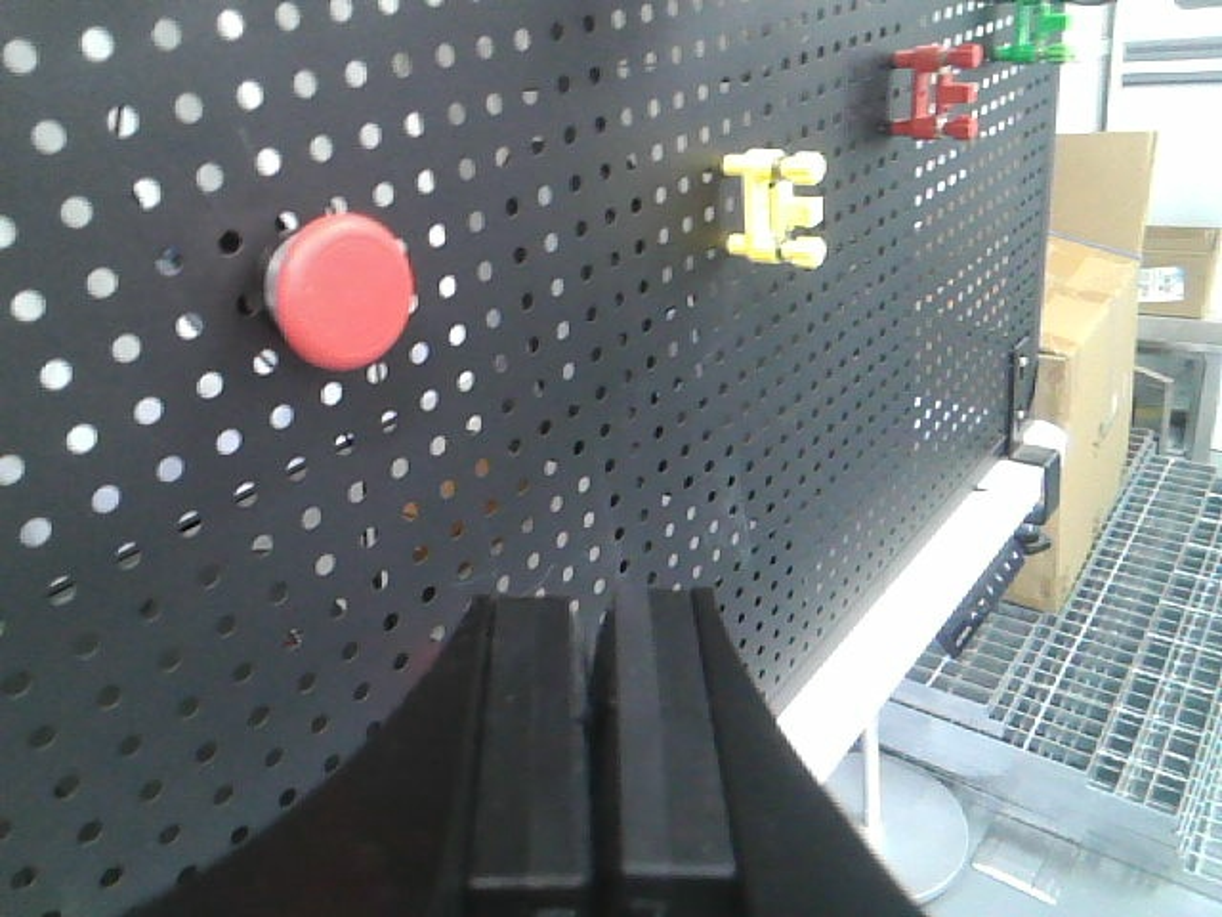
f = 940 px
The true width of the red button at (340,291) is 4.0 centimetres.
